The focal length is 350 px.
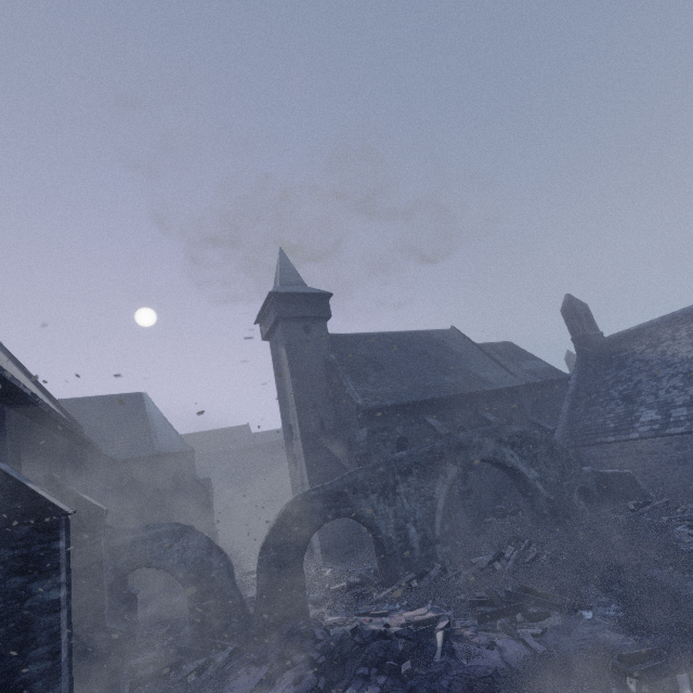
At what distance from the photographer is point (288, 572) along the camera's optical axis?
1125 centimetres

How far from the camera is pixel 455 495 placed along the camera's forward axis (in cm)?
1805

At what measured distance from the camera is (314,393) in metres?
20.4

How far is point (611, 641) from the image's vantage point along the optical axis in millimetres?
7445

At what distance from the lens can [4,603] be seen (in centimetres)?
479

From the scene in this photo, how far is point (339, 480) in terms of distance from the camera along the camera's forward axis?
12.9 metres

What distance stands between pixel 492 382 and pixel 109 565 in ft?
71.7

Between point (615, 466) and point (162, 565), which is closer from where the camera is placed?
point (162, 565)

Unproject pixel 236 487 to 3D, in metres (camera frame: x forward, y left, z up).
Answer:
(36.31, 11.52, -14.81)

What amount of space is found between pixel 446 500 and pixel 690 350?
53.4 ft

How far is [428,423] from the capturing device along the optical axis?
64.1 feet

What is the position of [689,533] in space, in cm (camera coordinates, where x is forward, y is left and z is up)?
(1165, -1152, -628)

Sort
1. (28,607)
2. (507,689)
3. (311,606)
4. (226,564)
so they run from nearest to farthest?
1. (28,607)
2. (507,689)
3. (226,564)
4. (311,606)

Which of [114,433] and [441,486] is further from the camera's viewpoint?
[114,433]

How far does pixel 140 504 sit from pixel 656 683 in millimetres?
22667

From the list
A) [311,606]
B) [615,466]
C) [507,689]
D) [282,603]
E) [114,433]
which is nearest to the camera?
[507,689]

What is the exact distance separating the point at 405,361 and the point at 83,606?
19179 mm

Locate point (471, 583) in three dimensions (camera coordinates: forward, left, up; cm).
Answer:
(1077, -389, -736)

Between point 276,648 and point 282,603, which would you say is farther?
point 282,603

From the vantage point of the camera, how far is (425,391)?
2092 centimetres

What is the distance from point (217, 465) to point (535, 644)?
37277mm

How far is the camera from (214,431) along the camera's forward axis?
5356cm

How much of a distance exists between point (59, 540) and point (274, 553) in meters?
7.43
